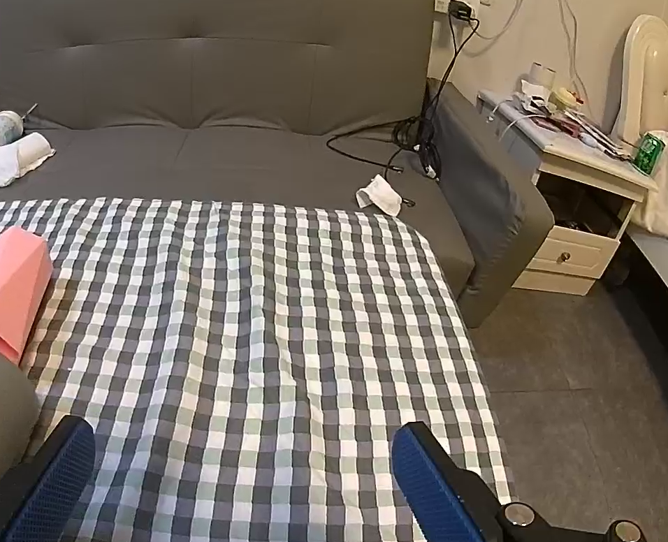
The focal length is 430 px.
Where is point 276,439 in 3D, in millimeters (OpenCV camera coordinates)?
(-29, 91, 219)

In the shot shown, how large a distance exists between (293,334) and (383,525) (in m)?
0.135

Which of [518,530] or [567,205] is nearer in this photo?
[518,530]

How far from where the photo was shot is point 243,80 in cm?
96.3

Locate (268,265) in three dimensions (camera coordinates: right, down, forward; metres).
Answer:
(-0.049, -0.005, 0.321)

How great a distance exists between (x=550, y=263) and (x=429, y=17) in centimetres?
74.8

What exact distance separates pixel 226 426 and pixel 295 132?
932 mm

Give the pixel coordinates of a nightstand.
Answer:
[587,186]

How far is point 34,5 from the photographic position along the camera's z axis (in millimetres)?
751

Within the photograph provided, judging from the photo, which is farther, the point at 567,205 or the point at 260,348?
the point at 567,205

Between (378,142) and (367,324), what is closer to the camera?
(367,324)

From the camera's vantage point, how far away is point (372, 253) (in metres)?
0.367

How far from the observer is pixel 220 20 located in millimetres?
879

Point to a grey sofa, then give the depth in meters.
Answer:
(209,68), 0.933 meters

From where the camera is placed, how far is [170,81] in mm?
932

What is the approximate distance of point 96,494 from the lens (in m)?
0.170

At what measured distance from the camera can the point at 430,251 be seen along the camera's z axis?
0.386 meters

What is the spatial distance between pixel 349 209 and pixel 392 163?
0.849 feet

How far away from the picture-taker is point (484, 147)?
826mm
